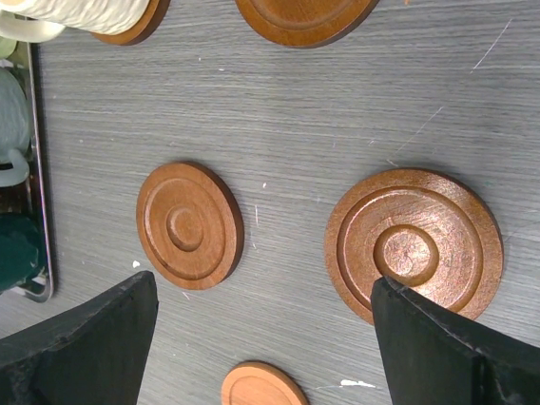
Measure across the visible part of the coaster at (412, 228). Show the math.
Physical size ≈ 10.6 cm
Edges: (326, 250), (500, 240)
Size in the image = sqrt((500 - 326)^2 + (250 - 240)^2) = 174 px
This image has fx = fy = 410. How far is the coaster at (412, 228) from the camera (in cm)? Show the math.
Distance from the camera = focal length * physical size / size in the image = 410 * 10.6 / 174 = 25.0 cm
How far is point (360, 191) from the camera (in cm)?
26.3
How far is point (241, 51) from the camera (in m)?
0.293
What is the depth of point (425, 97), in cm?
24.1
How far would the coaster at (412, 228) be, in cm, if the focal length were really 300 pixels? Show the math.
Distance from the camera = focal length * physical size / size in the image = 300 * 10.6 / 174 = 18.3 cm
